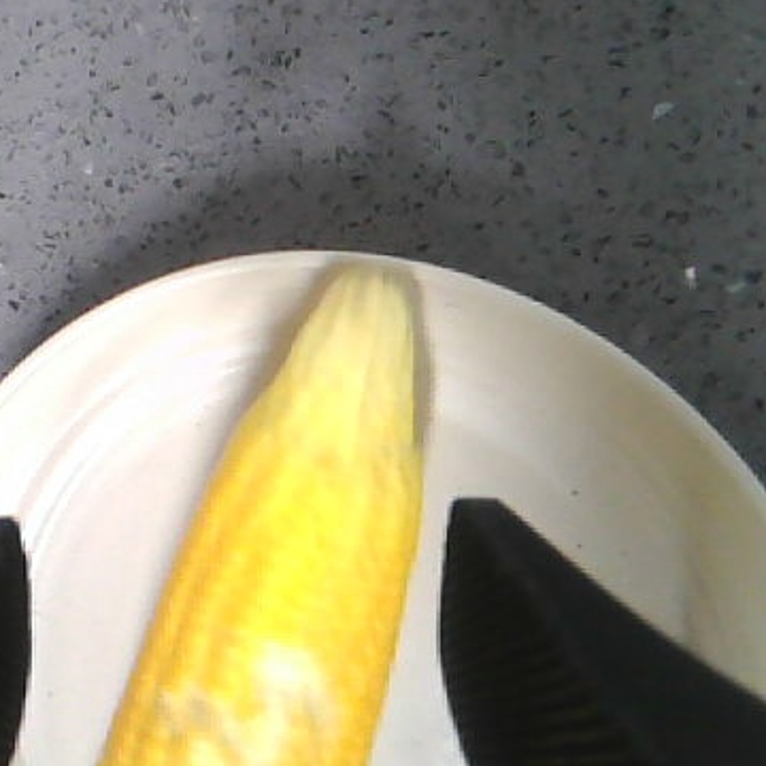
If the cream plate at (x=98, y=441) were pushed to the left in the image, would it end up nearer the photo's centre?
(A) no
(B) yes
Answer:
A
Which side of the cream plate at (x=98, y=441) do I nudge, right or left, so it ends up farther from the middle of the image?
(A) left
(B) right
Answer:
B
